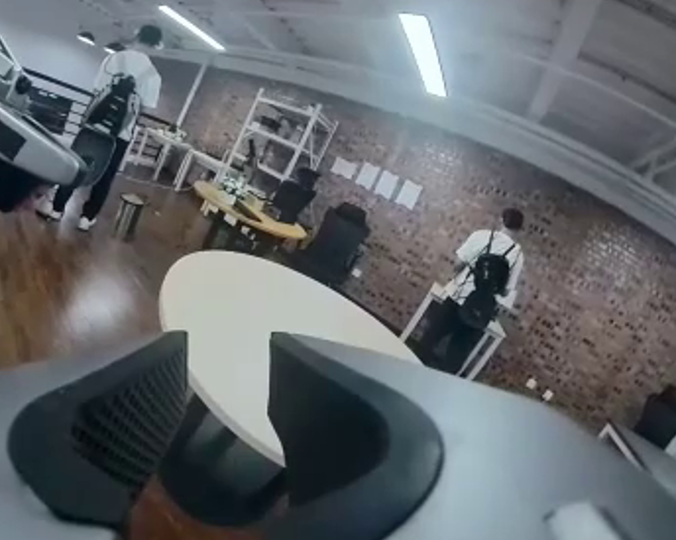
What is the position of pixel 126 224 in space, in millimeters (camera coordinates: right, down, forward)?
(-1491, -278, 1733)

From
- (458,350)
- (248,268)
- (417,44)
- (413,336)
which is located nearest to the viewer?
(248,268)

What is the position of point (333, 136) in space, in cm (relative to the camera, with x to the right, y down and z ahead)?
(0.4, -133.9, 285.9)

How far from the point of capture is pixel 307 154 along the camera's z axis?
2.818 m

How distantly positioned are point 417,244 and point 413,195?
1.418ft

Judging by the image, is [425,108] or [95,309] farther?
[425,108]

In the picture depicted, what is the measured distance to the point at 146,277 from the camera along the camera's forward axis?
1494 millimetres

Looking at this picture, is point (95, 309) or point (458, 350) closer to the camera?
point (95, 309)

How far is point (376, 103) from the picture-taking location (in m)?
2.667

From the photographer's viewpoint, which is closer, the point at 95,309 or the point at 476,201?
the point at 95,309

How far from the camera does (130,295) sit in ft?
4.247

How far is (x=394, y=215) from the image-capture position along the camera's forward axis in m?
2.768

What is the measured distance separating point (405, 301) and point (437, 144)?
4.617ft

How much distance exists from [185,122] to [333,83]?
233.0 cm

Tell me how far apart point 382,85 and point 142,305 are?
2676mm

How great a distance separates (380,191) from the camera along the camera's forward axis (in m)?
2.782

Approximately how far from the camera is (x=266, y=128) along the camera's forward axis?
2.713 m

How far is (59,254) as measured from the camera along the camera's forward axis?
3.726 ft

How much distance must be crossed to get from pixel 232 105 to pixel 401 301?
120.37 inches

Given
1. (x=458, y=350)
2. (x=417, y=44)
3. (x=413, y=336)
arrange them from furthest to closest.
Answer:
(x=413, y=336) > (x=458, y=350) > (x=417, y=44)

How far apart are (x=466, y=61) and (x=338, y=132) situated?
1343 millimetres

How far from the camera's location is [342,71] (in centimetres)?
248.3

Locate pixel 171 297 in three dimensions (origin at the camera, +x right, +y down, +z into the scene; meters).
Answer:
(-0.352, 0.073, 0.579)
